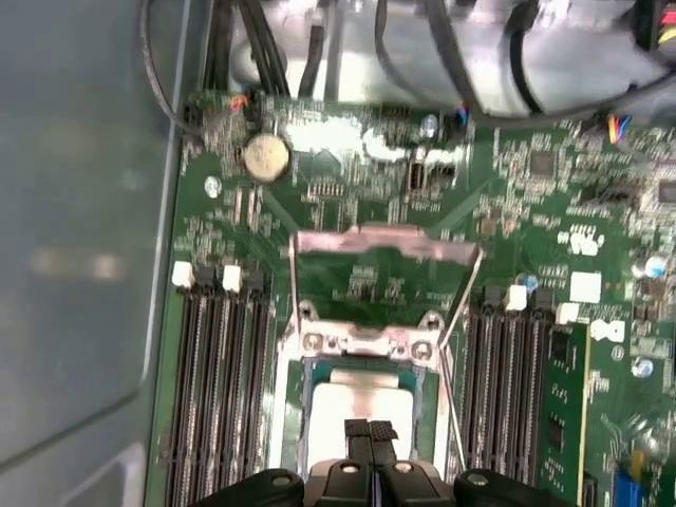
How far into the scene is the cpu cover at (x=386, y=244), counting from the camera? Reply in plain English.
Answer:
Seen from the camera, the cpu cover at (x=386, y=244) lies at a depth of 18.3 cm.
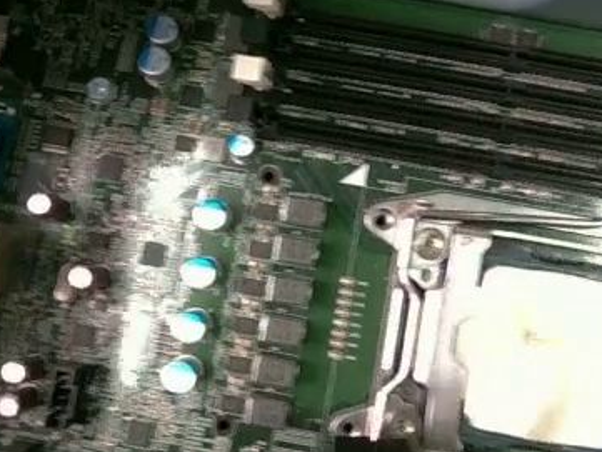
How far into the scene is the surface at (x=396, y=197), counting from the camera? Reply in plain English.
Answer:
Seen from the camera, the surface at (x=396, y=197) lies at a depth of 17.7 cm.
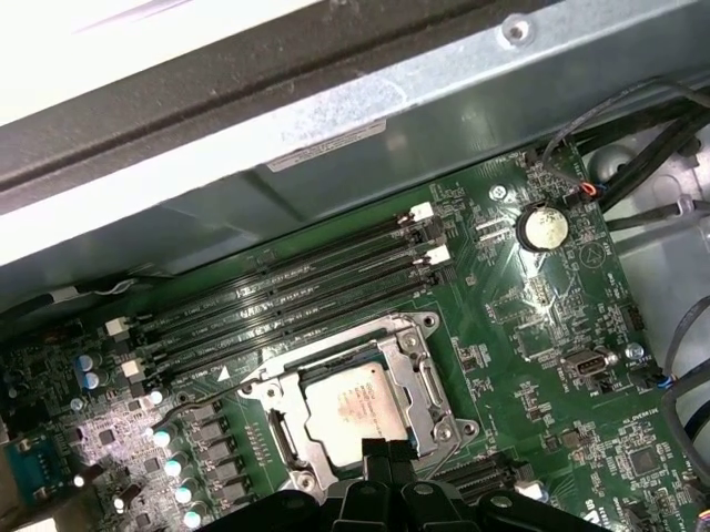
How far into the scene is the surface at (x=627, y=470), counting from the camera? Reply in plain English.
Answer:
Seen from the camera, the surface at (x=627, y=470) lies at a depth of 21.0 cm.
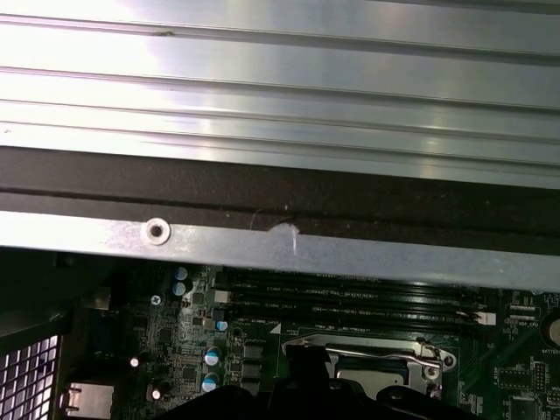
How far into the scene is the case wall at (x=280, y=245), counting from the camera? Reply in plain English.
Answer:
Seen from the camera, the case wall at (x=280, y=245) lies at a depth of 6.2 cm.
